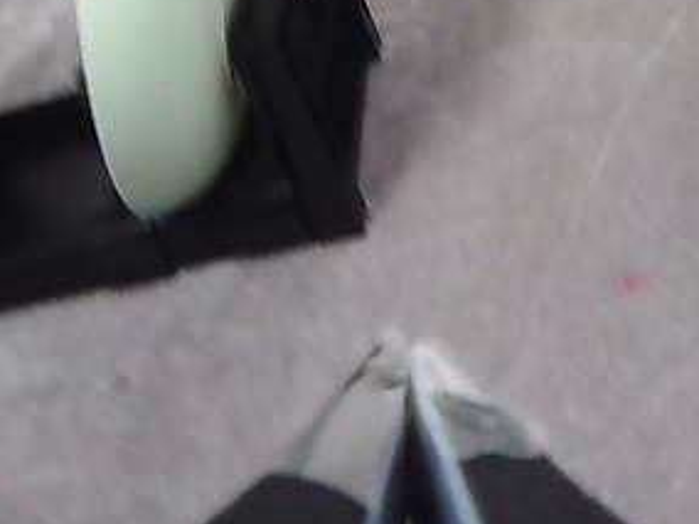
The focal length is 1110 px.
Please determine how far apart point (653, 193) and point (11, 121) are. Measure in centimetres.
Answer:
27.7 centimetres
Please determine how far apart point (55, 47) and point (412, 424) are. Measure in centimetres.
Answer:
49.0 centimetres
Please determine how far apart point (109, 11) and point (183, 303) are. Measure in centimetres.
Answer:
12.2 centimetres
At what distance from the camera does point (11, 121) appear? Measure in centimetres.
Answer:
Looks like 47.2 centimetres.
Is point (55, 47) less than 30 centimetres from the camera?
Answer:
Nope.
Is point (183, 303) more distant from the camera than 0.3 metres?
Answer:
Yep.
